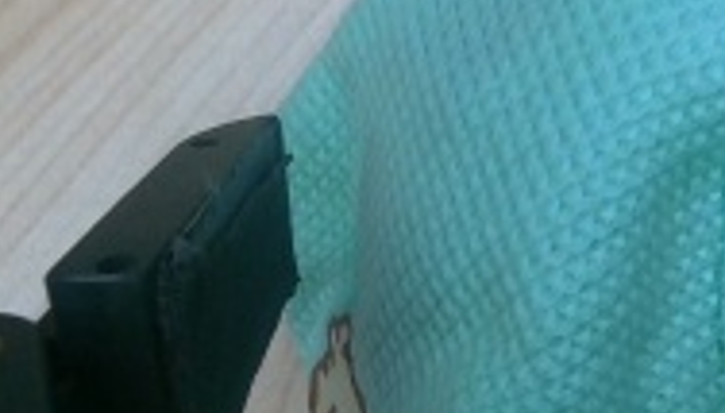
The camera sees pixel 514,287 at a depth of 8 centimetres.
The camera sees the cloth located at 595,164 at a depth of 8 centimetres.
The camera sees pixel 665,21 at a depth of 8 centimetres.
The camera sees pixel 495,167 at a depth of 9 centimetres.
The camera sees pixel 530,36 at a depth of 9 centimetres.
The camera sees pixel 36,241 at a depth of 15 centimetres.
